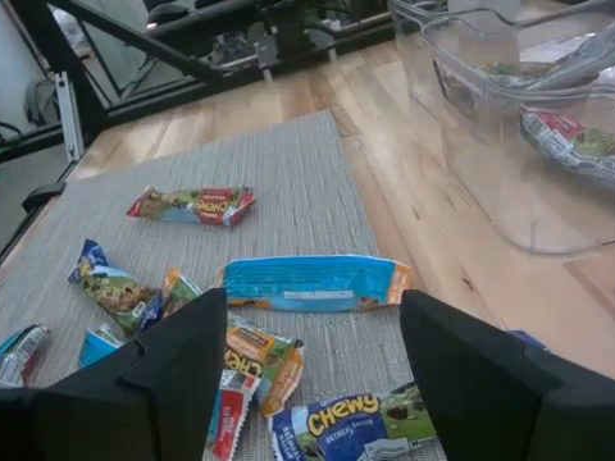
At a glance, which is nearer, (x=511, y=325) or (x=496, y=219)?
(x=511, y=325)

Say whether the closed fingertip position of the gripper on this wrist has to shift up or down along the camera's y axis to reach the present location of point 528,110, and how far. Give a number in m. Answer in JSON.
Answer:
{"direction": "up", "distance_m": 0.081}

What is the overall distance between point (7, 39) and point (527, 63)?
421.9cm

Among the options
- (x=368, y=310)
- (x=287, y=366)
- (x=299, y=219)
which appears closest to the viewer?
(x=287, y=366)

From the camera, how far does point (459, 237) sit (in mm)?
293

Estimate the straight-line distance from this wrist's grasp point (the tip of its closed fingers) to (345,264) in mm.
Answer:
150

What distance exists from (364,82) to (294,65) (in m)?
0.171

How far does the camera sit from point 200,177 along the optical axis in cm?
46.1

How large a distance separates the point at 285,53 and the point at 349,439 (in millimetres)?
626

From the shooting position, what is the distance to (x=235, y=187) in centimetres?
38.4

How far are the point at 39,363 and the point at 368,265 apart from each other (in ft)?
0.796

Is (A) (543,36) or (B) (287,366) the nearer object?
(B) (287,366)

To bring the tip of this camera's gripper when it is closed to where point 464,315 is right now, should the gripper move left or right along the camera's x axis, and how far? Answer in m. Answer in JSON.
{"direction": "right", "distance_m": 0.032}

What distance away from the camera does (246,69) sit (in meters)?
0.690

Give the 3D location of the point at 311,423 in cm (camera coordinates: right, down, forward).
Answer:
(0.2, 8.9, 19.1)

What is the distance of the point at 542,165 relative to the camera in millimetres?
328

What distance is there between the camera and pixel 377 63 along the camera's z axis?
2.012ft

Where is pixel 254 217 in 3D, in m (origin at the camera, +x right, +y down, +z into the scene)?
(-0.049, -0.012, 0.372)

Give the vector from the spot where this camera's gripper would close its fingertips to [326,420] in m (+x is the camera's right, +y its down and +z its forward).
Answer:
(0.006, 0.068, 0.080)

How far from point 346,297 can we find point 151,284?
0.167 metres

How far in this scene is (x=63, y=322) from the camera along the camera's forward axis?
312 mm

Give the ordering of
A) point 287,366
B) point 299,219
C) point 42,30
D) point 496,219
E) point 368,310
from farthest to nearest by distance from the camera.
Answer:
point 42,30
point 299,219
point 496,219
point 368,310
point 287,366

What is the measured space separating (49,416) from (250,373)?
19.0 centimetres

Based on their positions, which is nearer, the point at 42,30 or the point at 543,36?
the point at 543,36

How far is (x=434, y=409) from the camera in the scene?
3.58 inches

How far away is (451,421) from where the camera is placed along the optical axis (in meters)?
0.084

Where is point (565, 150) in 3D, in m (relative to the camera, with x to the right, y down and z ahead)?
(0.178, -0.056, 0.301)
